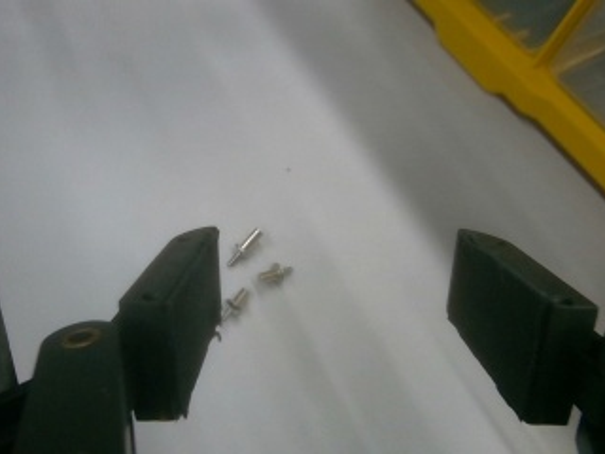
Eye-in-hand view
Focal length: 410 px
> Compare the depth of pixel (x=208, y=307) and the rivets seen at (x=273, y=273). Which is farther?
rivets seen at (x=273, y=273)
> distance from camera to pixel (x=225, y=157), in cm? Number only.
20.9
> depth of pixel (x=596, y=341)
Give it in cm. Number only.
6.8
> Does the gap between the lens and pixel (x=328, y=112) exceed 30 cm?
no
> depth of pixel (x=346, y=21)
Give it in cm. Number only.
26.0
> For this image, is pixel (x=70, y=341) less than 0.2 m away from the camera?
yes
